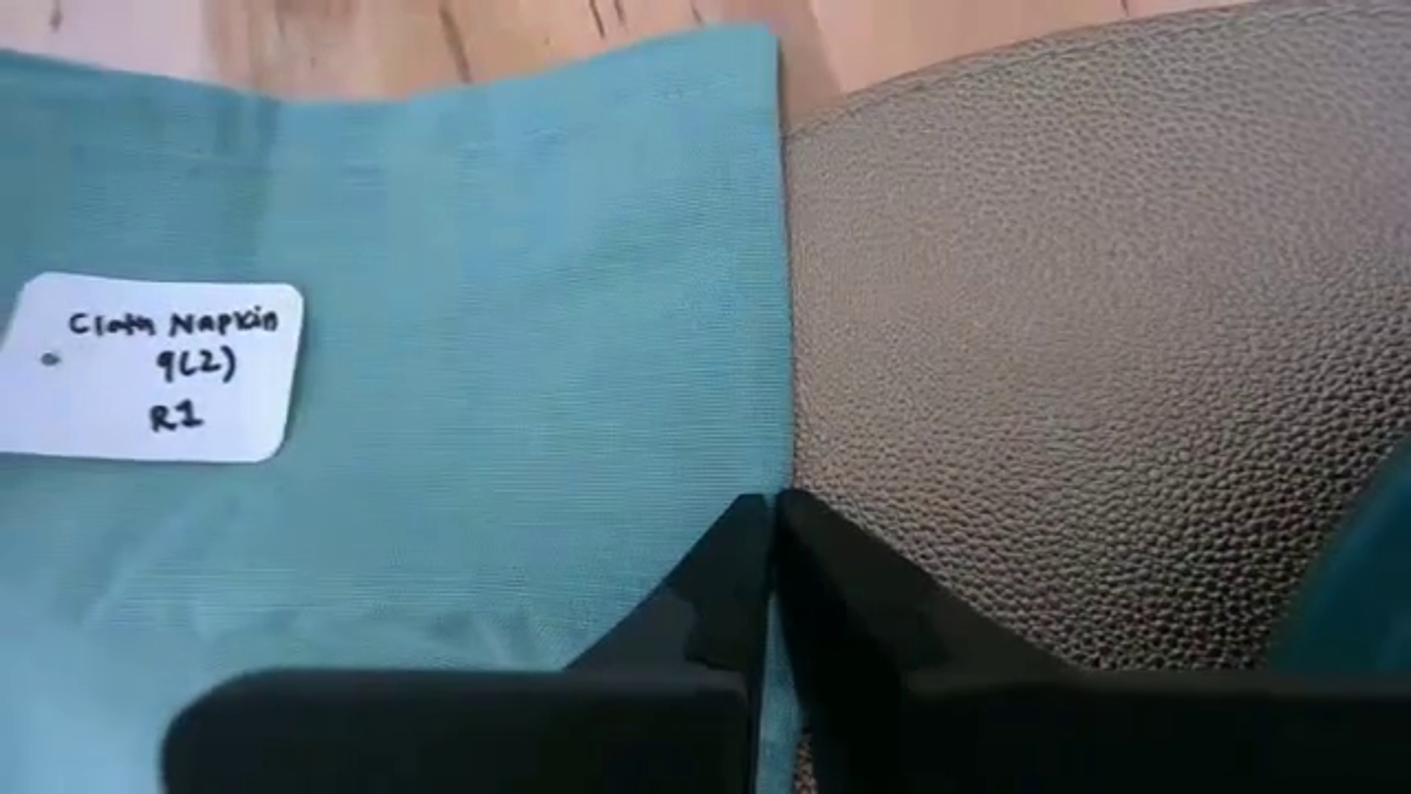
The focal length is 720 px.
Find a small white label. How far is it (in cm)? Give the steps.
Location: (144, 362)
Edge pixels: (145, 460), (154, 284)
Size in pixels = sqrt((154 - 145)^2 + (460 - 284)^2) = 176 px
Real size: about 3.6 cm
Depth = focal length * real size / size in pixels = 720 * 3.6 / 176 = 14.7 cm
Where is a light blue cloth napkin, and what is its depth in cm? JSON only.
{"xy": [521, 228], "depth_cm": 13.1}
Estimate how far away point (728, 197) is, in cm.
12.2
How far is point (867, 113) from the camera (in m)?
0.119
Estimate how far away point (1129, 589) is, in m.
0.095
